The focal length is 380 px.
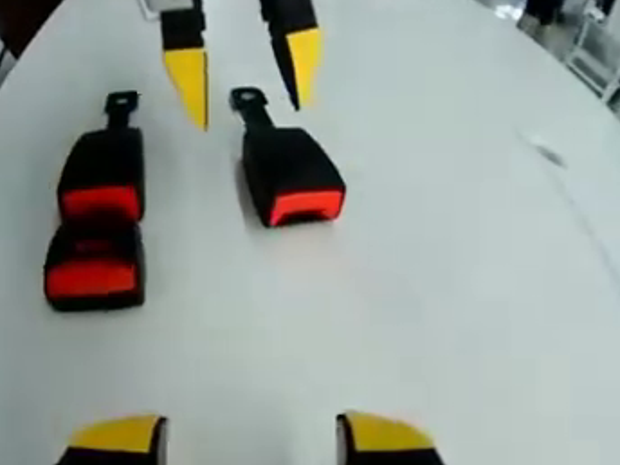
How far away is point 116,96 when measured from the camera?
27.9 cm

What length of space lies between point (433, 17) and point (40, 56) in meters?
0.708

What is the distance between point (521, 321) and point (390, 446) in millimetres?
189

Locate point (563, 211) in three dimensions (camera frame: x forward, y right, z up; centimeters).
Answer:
(32.5, 26.0, 2.3)

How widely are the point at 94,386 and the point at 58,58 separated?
0.362 metres

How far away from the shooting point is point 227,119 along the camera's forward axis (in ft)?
0.945

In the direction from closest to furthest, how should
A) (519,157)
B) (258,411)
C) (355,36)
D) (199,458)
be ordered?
(199,458)
(258,411)
(519,157)
(355,36)

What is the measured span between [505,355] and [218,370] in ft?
0.561

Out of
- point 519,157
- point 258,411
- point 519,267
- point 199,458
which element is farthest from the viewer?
point 519,157

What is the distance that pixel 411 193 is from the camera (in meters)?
0.277

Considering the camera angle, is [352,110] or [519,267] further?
[352,110]

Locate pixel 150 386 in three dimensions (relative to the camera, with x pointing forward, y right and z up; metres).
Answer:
(0.153, -0.071, -0.071)

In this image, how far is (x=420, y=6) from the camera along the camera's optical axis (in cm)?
71.2

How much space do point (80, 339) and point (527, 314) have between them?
0.275 m

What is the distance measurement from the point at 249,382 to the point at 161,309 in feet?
0.191

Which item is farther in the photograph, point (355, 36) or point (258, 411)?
point (355, 36)

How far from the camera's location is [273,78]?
34.4 cm

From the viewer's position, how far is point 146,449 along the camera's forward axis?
0.079 meters

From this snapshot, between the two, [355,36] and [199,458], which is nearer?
[199,458]

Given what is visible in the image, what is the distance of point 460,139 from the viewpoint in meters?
0.350

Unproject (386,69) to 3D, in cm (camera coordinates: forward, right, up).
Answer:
(41.6, 9.6, 19.0)

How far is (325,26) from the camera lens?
0.476 meters

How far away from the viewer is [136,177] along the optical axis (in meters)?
0.194
